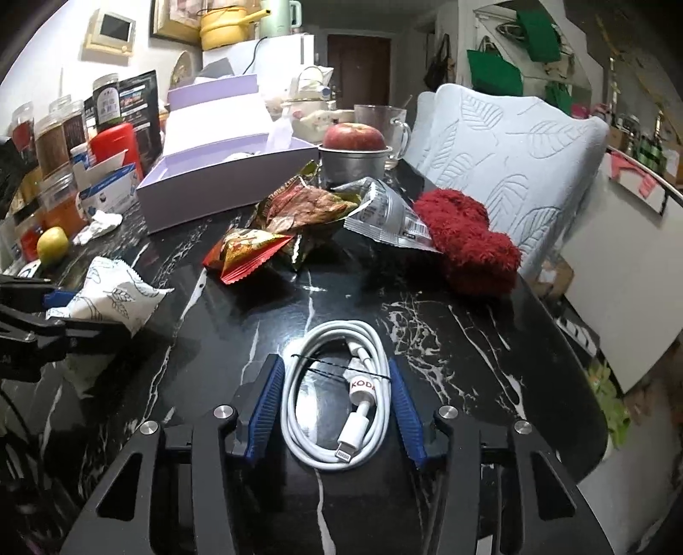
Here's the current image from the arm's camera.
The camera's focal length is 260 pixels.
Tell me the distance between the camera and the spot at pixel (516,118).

Around 316 millimetres.

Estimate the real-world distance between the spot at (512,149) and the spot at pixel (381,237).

Around 365 millimetres.

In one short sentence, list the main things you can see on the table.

The table holds a coiled cable, an open box, snack wrappers, an apple on a metal cup, a glass mug, a fuzzy item and several jars.

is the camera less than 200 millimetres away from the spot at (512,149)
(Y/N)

N.

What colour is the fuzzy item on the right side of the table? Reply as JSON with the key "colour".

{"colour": "red"}

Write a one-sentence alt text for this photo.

A gripper's jaws sit on either side of a coiled white cable on a cluttered black marbled table.

